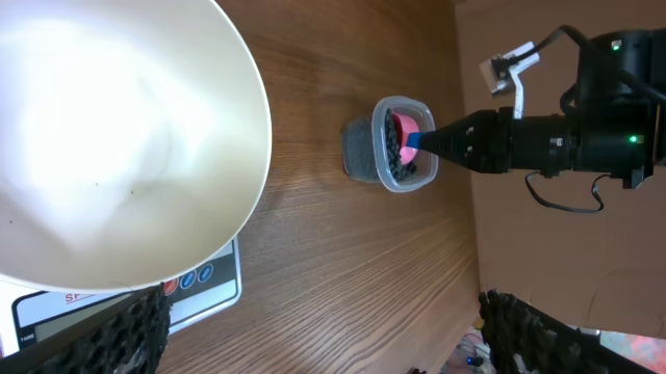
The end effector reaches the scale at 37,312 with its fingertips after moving 16.6 centimeters to the left, 7.4 centimeters down and 6.7 centimeters forward.
